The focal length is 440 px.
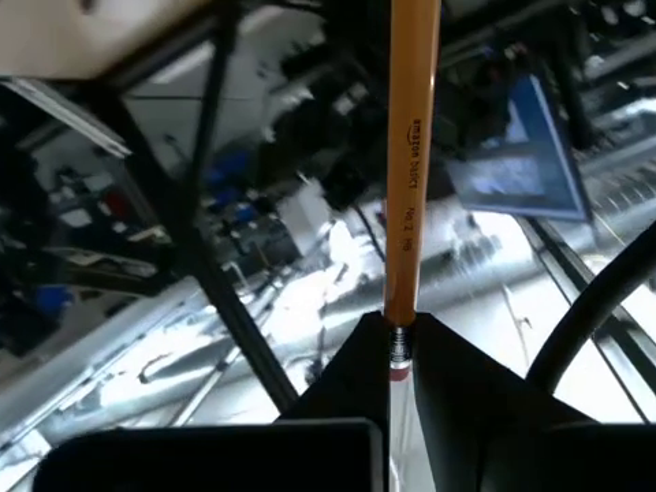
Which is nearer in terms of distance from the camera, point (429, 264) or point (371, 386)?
point (371, 386)

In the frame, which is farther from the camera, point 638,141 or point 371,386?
point 638,141

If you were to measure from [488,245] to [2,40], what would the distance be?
4253 mm

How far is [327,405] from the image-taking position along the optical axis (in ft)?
0.208

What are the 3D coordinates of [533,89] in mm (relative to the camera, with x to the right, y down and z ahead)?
(507, -385, 1057)

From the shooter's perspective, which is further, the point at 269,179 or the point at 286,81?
the point at 286,81

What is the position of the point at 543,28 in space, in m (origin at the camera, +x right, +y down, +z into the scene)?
(0.550, -0.556, 1.092)

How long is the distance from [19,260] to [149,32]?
1.427ft

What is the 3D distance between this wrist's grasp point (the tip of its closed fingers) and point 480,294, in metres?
4.200

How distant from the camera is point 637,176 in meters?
4.145

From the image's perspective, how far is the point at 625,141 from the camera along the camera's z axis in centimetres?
475.7

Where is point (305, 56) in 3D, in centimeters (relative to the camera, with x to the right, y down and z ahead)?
(-4.8, -41.9, 98.9)

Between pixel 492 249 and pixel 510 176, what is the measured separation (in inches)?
120.71

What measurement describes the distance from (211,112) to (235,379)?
434.9cm

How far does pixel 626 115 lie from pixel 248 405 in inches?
212.61

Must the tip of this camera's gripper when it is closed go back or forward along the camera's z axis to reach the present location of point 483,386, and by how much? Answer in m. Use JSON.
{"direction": "back", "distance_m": 0.042}

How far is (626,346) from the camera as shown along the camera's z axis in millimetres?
2468

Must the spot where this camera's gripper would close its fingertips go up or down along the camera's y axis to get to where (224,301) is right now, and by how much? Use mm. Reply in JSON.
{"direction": "down", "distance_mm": 64}

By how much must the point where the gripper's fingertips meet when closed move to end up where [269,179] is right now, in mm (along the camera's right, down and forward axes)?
(-68, -78, 286)

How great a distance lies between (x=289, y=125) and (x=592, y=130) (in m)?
1.063

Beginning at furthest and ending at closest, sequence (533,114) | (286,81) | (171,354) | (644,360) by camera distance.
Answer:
(171,354), (644,360), (533,114), (286,81)

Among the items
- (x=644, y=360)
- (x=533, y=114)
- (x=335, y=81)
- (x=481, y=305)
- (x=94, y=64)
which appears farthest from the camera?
(x=481, y=305)

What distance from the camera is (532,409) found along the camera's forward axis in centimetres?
5.9

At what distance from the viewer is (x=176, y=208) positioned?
65.8 cm

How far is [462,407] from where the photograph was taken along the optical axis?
6.6 cm

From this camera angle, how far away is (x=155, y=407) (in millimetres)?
5019

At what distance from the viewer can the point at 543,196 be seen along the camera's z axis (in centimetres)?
120.2
